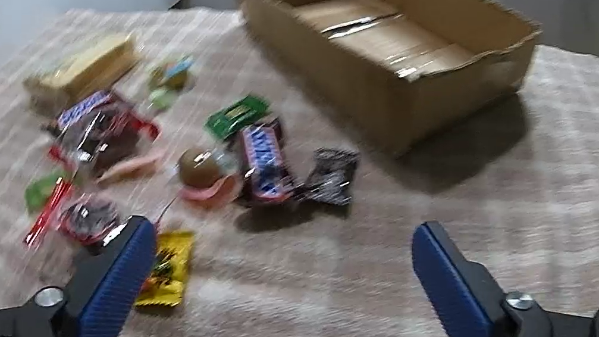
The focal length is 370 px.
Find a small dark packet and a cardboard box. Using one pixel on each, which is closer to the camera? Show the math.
Small dark packet: at (329, 181), depth ≈ 20.5 cm
Cardboard box: at (395, 44), depth ≈ 32.9 cm
Depths: 20.5 < 32.9
Closer: small dark packet
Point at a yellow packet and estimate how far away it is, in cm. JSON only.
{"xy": [164, 287], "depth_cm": 15.6}
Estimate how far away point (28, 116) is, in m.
0.29
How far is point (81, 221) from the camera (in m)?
0.16
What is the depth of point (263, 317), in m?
0.15
